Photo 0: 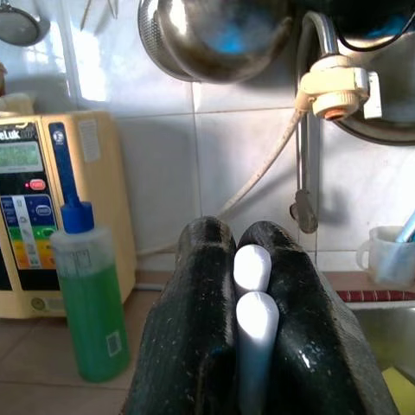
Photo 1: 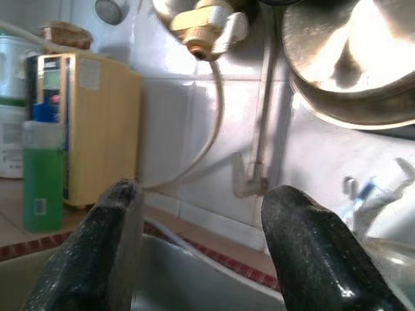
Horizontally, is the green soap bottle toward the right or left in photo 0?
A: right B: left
B: left
